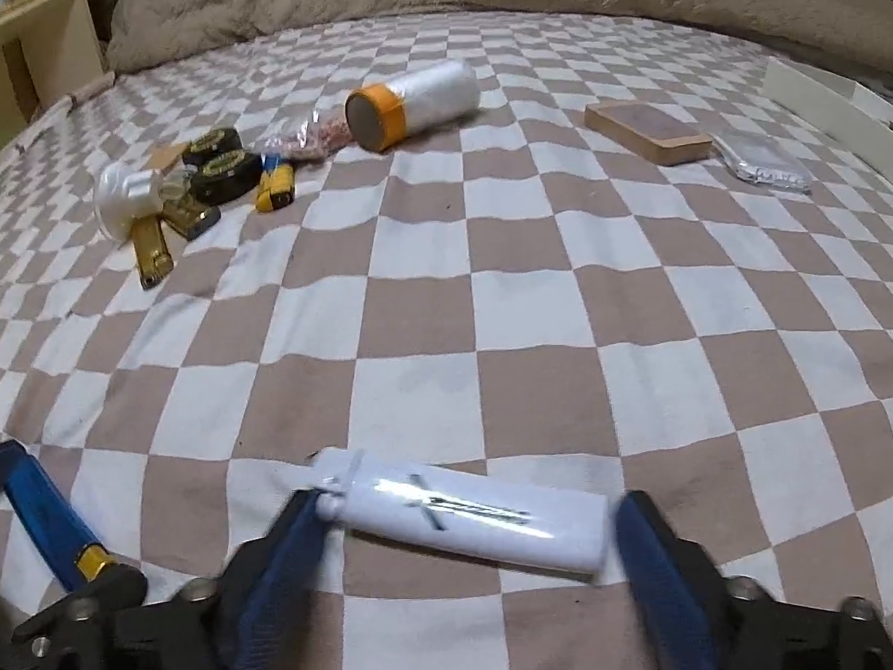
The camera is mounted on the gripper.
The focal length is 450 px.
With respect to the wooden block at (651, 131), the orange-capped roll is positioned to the left in the frame.
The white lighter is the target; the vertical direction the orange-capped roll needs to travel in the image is down.
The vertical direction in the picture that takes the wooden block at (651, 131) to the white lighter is down.
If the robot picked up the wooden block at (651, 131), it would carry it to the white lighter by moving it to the left in the frame.
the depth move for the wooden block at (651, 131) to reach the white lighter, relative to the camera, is closer
